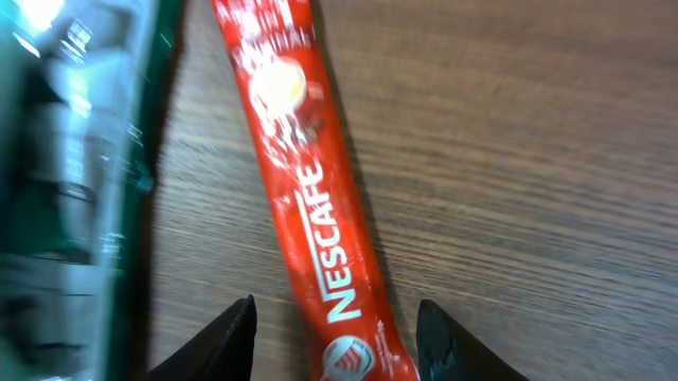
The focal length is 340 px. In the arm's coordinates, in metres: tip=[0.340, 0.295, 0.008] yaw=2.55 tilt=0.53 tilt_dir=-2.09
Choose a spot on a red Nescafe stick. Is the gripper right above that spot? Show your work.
Red Nescafe stick: at (308, 213)
Going straight down, the gripper lands at: (335, 310)
Offset right in the image ≈ -0.008 m
Offset up in the image ≈ 0.028 m
Image right, in the arm's axes = (cos(yaw), sin(yaw)) = (cos(2.55), sin(2.55)) = (-0.830, 0.558)
Image up, in the arm's axes = (-sin(yaw), cos(yaw)) = (-0.558, -0.830)
Move = offset right × image right + offset up × image up = -0.008 × (-0.830, 0.558) + 0.028 × (-0.558, -0.830) = (-0.009, -0.028) m
New position = tip + move = (0.340, 0.295) + (-0.009, -0.028) = (0.331, 0.267) m
Distance to move = √((-0.009)² + (-0.028)²) = 0.029 m
Lined up (within 0.02 m)? 0.029 ≥ 0.02, so no
